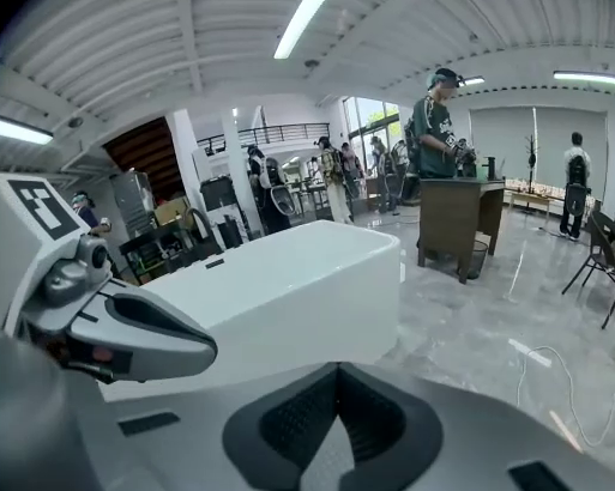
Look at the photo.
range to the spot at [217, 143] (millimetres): 7468
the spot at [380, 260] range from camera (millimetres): 580
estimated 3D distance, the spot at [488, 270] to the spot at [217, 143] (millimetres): 9666
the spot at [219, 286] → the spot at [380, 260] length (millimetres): 868
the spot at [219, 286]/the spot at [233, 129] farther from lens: spot at [233, 129]
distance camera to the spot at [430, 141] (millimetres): 1214
